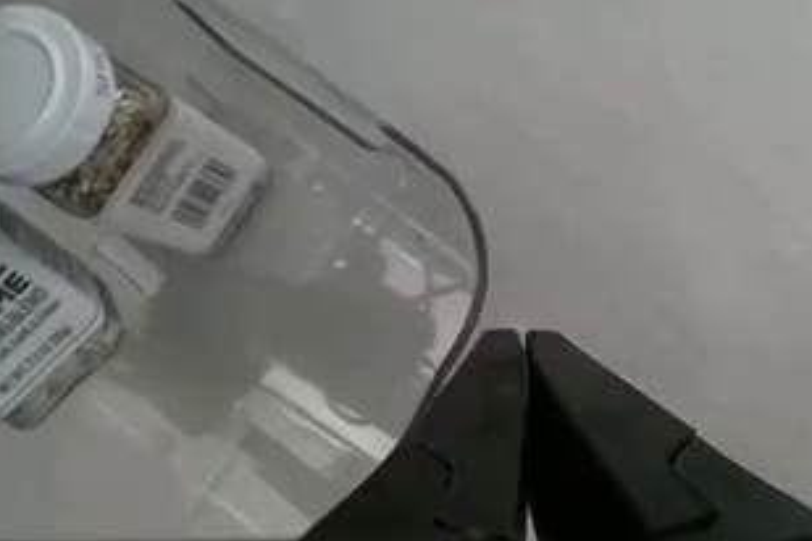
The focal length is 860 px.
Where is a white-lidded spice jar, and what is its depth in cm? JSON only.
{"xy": [56, 124], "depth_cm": 20.7}
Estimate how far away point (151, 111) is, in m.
0.232
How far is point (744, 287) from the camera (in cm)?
27.8
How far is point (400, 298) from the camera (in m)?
0.299
